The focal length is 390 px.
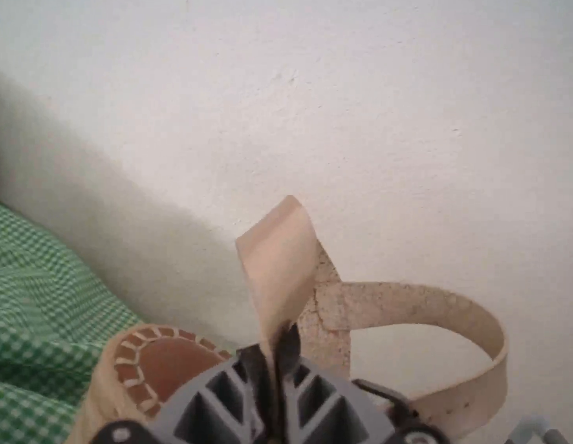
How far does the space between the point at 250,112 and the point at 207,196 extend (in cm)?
8.0

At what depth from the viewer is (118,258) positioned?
0.343m

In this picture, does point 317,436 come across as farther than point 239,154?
No

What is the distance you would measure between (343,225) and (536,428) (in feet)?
0.726

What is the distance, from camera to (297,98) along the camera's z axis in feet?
1.039

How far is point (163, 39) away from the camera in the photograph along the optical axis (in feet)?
1.067

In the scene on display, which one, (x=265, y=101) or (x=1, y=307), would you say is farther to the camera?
(x=265, y=101)

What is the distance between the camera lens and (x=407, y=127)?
309mm

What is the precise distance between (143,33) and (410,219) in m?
0.279

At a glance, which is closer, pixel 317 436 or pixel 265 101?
pixel 317 436

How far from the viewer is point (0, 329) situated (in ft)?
0.523

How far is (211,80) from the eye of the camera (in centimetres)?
32.3

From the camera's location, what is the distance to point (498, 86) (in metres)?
0.298

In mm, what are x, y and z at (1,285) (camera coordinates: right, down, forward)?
(-166, 35, 201)

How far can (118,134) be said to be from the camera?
33.6 centimetres

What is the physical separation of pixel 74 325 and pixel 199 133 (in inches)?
7.29

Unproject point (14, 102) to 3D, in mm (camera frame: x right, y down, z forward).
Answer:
(-266, -121, 345)

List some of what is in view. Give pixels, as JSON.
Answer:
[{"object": "sandal", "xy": [321, 289]}]
